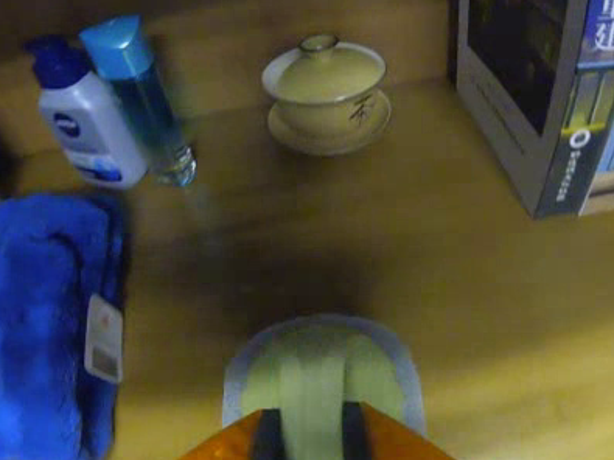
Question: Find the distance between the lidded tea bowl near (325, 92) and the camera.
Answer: I'd estimate 32.7 centimetres.

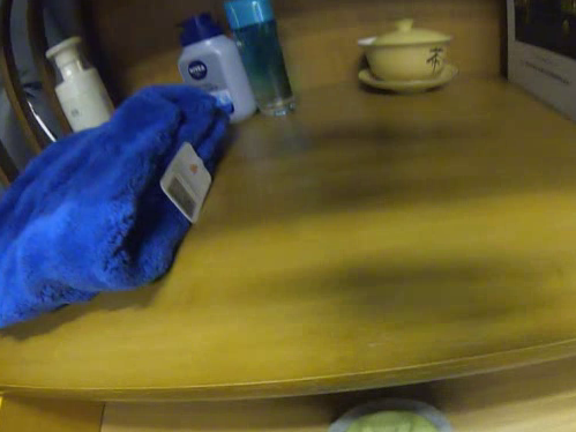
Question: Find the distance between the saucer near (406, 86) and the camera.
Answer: I'd estimate 31.4 centimetres.

